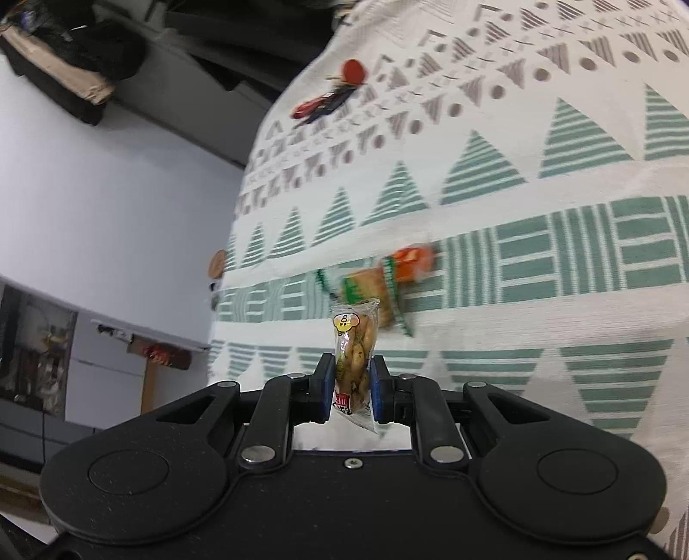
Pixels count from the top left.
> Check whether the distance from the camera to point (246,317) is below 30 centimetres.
No
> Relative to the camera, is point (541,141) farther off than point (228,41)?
No
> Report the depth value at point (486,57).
24.0 centimetres
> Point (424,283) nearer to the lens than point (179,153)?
Yes
